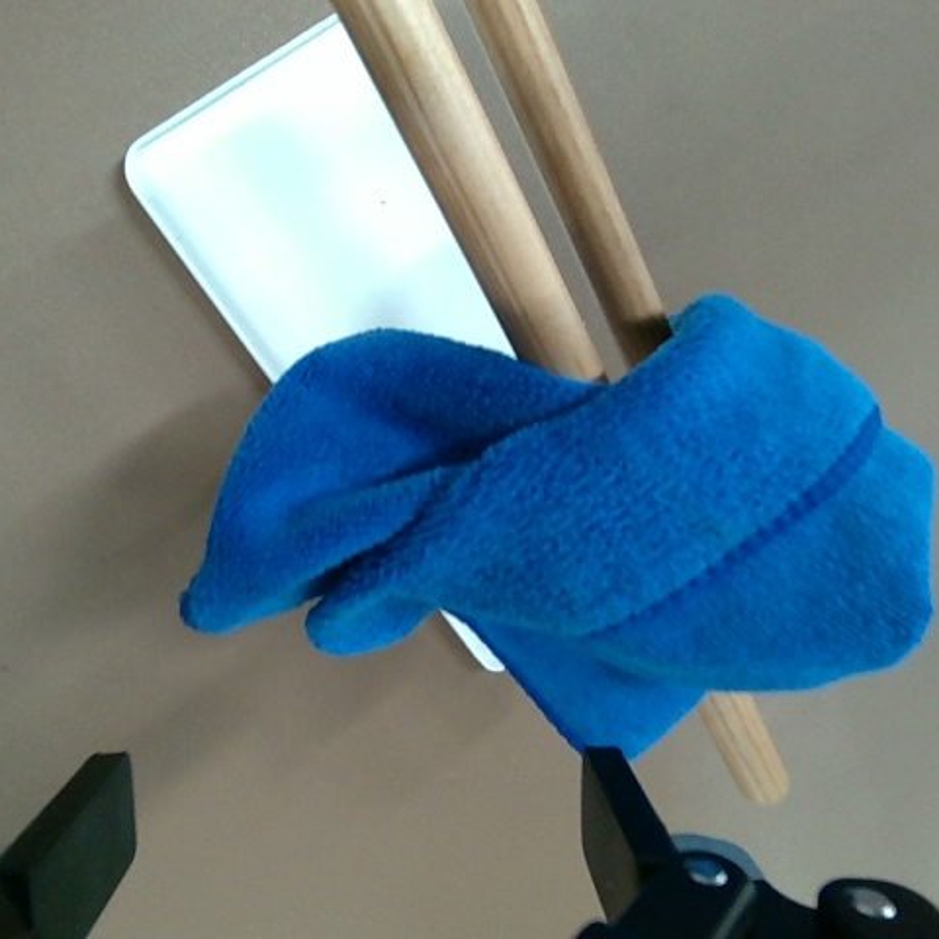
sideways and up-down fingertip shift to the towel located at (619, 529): right 1.9in / up 2.2in
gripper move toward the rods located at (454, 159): right 0.7in / up 4.7in / back 0.9in
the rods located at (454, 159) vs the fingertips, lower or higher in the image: higher
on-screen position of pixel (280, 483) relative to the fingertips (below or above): above
